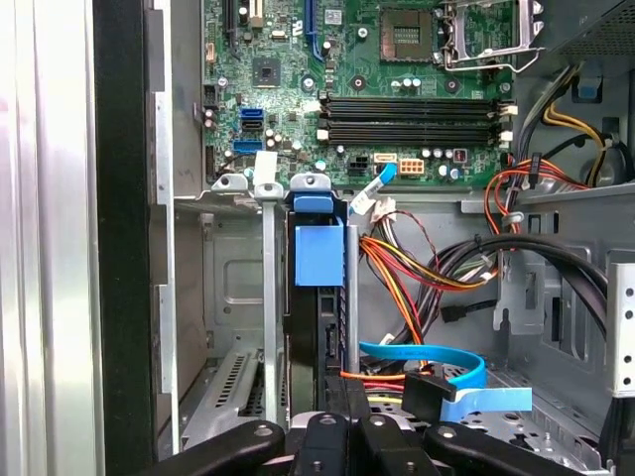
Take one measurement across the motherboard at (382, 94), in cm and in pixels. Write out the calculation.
True size ≈ 24.2 cm
Edge pixels: (204, 94), (511, 94)
Apparent size = 511 - 204 = 307 px
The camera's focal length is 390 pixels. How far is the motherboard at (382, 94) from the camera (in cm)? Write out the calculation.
Distance = focal length * true size / apparent size = 390 * 24.2 / 307 = 30.7 cm
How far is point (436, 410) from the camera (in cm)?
12.2
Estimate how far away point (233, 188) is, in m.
0.164
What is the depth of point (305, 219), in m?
0.172
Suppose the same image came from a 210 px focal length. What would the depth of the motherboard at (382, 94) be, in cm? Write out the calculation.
Distance = focal length * true size / apparent size = 210 * 24.2 / 307 = 16.6 cm
